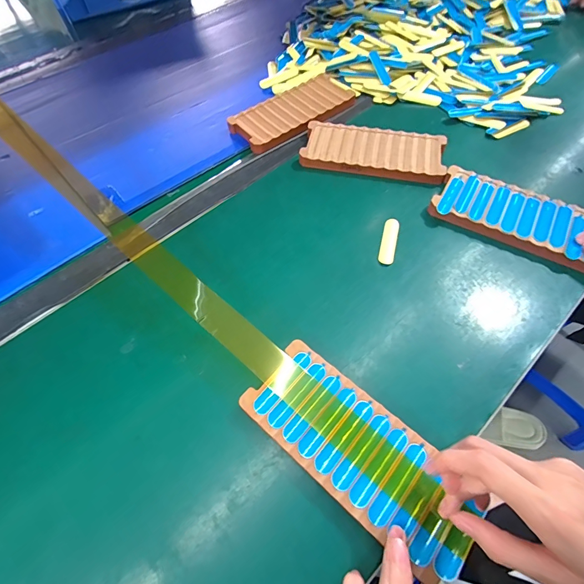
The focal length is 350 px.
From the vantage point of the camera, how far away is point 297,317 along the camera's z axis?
0.329 meters

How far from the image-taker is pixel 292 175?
435 mm

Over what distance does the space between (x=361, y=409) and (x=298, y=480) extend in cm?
7.1

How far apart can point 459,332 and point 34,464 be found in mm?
372

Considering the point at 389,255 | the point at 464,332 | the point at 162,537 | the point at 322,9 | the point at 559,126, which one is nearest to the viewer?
the point at 162,537

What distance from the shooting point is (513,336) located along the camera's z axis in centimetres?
31.8

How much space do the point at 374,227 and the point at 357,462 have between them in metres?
0.245

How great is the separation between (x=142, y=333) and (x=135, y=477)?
4.75 inches

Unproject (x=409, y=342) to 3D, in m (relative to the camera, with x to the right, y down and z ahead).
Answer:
(0.108, 0.046, 0.317)

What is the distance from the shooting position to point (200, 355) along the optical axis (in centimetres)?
31.2

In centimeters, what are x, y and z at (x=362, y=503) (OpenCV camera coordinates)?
(4.9, 14.7, 24.1)

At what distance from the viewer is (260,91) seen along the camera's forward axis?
21.37 inches

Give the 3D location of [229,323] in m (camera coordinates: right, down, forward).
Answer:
(-0.053, 0.026, 0.293)

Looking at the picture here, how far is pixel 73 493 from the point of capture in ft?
0.854

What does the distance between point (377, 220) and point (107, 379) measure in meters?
0.318

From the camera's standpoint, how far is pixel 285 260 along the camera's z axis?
0.364 metres

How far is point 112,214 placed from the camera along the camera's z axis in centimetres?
40.6

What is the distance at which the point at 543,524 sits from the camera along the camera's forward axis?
17.1 centimetres

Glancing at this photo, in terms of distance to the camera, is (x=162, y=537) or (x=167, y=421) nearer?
(x=162, y=537)

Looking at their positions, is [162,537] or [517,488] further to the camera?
[162,537]

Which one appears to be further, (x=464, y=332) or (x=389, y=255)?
(x=389, y=255)

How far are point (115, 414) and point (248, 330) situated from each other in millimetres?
131

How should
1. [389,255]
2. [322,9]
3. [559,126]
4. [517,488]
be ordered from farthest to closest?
[322,9] → [559,126] → [389,255] → [517,488]
